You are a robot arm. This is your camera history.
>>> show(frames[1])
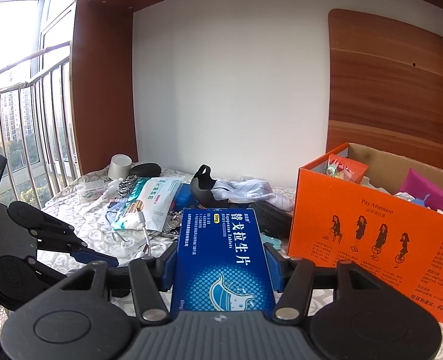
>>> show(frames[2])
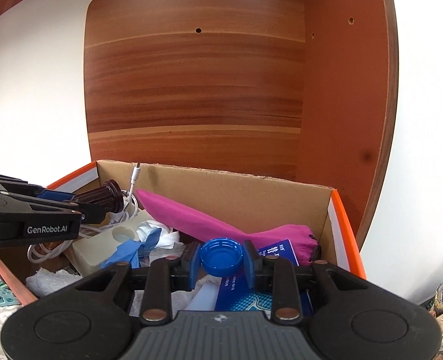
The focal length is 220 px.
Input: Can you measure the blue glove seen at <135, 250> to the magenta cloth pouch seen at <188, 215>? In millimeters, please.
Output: 53 mm
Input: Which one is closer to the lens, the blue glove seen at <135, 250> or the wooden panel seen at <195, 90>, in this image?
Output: The blue glove
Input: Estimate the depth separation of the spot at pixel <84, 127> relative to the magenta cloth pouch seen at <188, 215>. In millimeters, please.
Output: 122 mm
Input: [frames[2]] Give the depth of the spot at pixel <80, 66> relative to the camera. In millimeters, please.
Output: 266 mm
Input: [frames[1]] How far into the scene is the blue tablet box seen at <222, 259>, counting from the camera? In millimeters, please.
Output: 104 mm
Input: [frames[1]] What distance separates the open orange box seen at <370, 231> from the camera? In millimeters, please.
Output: 167 mm
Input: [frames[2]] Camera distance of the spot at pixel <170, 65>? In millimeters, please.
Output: 282 mm
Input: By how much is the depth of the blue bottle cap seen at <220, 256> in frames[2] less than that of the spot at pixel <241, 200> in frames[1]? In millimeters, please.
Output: 189 mm
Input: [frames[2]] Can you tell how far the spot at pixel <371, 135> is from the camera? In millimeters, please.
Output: 186 mm
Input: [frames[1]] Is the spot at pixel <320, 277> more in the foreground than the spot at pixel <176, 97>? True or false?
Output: True
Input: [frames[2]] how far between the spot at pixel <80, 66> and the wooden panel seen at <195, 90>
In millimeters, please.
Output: 193 mm
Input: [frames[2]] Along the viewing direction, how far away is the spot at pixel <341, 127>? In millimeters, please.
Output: 233 mm
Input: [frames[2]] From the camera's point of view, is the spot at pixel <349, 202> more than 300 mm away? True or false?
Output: False
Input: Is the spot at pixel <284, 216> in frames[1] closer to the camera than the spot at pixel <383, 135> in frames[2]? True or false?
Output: False
